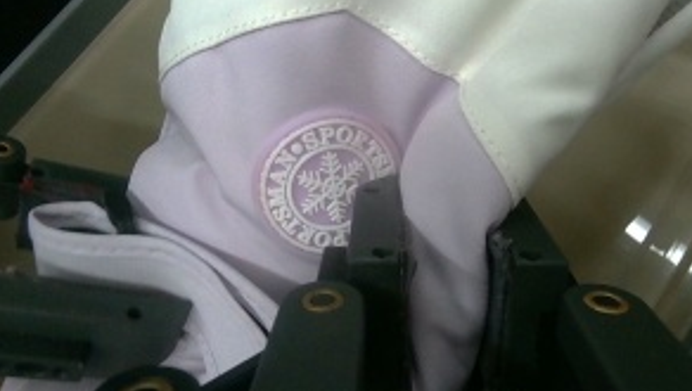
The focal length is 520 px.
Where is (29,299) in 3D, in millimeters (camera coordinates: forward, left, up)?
(87, 51, -17)

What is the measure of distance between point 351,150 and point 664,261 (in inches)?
4.74

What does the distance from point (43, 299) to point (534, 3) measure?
0.301 ft

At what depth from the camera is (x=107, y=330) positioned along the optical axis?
9.1 centimetres

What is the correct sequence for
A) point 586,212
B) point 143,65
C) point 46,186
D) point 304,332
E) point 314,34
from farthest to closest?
point 143,65
point 586,212
point 46,186
point 314,34
point 304,332

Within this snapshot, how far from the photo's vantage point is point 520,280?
7.3cm

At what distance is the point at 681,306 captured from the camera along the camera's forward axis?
146 mm

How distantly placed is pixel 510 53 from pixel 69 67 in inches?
6.06

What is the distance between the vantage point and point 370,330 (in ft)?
0.242

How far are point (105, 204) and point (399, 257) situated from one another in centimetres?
6.6

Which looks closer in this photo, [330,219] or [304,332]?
[304,332]

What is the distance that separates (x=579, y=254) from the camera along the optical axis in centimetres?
16.3

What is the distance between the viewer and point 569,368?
0.069 m

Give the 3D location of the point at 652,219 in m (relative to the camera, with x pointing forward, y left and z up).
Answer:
(0.159, -0.099, -0.008)

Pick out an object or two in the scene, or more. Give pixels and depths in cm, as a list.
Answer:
- lavender fabric (449, 295): 8.1 cm
- round snowflake badge (328, 186): 9.1 cm
- glove (356, 31): 8.3 cm

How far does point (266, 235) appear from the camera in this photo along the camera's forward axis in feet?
0.311

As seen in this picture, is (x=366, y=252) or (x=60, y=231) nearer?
(x=366, y=252)

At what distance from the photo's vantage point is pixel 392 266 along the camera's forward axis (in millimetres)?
72
